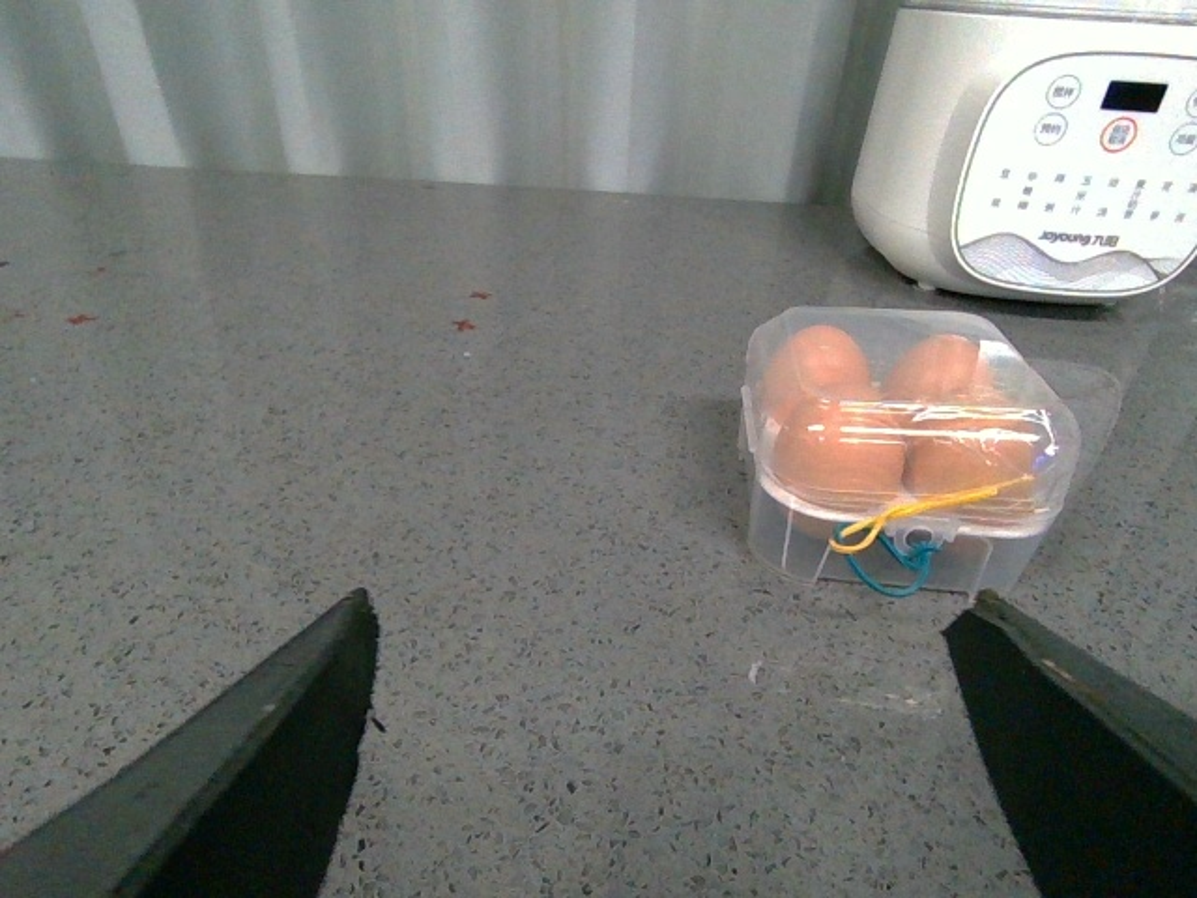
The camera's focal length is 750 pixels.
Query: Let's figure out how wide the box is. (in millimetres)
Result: 101
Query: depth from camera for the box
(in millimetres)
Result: 235
